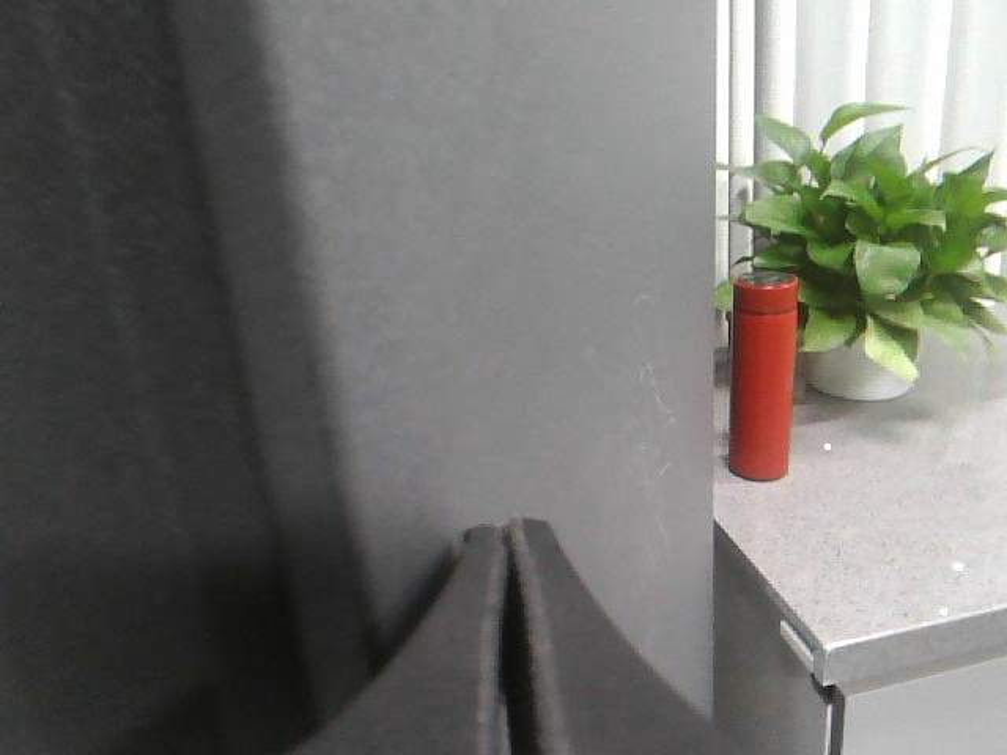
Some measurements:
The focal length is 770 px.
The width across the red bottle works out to 2.4 inches.
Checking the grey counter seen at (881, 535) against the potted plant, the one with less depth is the grey counter.
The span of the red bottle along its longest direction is 8.9 inches.
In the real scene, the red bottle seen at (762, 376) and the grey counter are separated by 7.3 inches, point to point.
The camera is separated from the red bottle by 31.5 inches.
